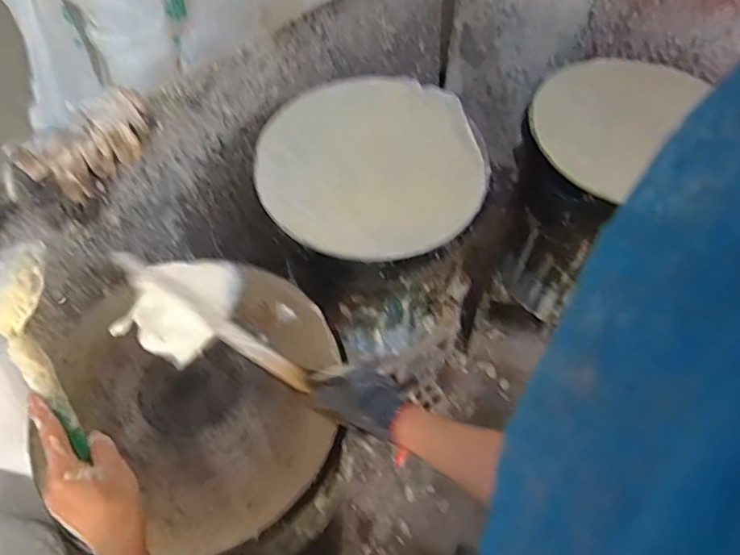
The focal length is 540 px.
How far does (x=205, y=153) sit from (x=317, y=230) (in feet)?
1.339

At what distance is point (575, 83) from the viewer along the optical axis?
37.03 inches

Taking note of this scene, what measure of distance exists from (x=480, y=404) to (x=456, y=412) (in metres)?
0.082

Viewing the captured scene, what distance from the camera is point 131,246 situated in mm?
1084

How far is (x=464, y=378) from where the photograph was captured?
5.193 ft

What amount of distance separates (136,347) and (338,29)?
2.617 ft

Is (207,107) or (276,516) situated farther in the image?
(207,107)

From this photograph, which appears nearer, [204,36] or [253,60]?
[253,60]

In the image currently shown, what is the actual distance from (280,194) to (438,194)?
25.3 centimetres

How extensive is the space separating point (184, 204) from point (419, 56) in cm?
71.5

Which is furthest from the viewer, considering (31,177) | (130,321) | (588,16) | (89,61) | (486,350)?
(89,61)

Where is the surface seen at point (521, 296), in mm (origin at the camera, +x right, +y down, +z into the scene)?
(342, 43, 1215)

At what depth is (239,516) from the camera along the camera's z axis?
2.012 ft

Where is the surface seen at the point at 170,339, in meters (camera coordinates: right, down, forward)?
(-0.262, 0.081, 0.705)

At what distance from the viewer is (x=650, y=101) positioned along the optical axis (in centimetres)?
95.0

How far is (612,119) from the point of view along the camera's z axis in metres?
0.938

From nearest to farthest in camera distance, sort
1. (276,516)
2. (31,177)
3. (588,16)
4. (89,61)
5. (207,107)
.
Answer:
1. (276,516)
2. (31,177)
3. (207,107)
4. (588,16)
5. (89,61)

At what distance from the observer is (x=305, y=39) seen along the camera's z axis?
110.4 cm

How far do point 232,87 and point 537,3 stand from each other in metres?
0.792

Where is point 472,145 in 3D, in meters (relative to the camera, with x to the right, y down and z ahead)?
(0.172, -0.221, 0.902)

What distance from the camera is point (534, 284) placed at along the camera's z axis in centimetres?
115.9

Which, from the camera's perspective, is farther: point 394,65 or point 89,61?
point 89,61

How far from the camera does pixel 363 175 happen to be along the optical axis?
35.06 inches
